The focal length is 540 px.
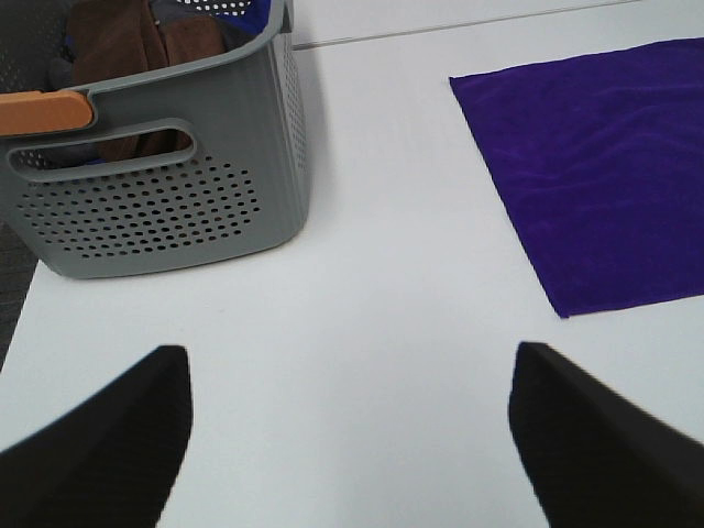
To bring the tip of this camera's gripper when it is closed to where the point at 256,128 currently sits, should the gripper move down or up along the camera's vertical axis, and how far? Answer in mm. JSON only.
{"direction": "up", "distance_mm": 109}

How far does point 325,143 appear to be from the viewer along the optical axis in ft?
1.893

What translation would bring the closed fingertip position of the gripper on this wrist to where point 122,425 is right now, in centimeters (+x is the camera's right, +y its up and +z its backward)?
(-3.6, 0.2, 3.4)

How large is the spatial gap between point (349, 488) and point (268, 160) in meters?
0.232

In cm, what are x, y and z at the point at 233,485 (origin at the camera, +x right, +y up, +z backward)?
(-7.5, -15.9, -35.5)

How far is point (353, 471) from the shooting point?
0.352m

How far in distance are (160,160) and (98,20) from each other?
0.970 ft

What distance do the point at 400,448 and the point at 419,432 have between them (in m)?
0.016

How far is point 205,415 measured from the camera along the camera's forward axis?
389 millimetres

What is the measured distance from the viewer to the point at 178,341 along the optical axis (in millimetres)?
432

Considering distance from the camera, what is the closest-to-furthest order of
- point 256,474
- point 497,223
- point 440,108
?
point 256,474
point 497,223
point 440,108

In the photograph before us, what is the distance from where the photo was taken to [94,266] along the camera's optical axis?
1.505 feet

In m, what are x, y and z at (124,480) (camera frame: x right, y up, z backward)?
(-0.036, -0.039, -0.088)

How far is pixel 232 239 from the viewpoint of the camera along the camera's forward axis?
1.496ft

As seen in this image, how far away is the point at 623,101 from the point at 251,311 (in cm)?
43.1

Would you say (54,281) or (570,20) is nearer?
(54,281)

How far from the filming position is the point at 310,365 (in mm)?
406

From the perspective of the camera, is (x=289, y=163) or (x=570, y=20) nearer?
(x=289, y=163)

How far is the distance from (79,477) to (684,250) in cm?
47.3

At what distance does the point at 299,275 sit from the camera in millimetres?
463

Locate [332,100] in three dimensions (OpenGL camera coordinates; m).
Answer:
(-0.020, 0.161, -0.627)

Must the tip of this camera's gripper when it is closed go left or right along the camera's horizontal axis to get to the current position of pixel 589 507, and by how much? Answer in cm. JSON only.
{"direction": "right", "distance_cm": 3.8}

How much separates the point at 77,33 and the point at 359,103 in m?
0.303

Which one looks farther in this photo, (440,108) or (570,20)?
(570,20)

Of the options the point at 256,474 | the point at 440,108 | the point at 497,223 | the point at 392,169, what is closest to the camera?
the point at 256,474

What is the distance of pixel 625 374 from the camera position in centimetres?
37.6

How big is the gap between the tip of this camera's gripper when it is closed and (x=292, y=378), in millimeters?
291
